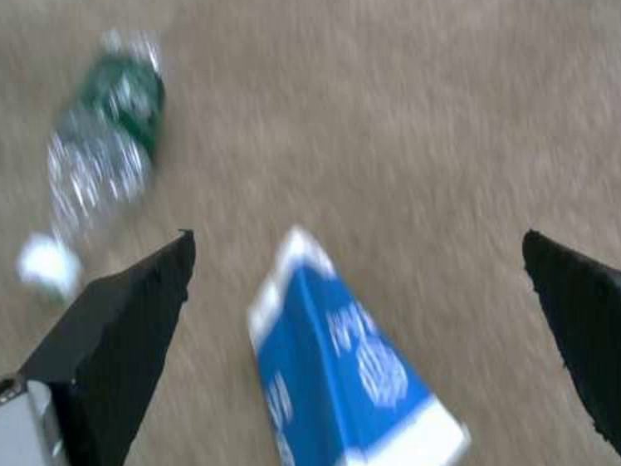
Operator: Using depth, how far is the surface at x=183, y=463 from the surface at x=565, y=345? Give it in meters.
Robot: 0.207
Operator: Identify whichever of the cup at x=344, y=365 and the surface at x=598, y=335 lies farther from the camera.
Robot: cup at x=344, y=365
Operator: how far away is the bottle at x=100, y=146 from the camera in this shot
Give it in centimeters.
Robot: 30.9
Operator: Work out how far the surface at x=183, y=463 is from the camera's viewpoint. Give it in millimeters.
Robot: 233
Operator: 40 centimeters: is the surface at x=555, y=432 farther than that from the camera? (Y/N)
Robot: N
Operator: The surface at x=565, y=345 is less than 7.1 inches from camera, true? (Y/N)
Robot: Y
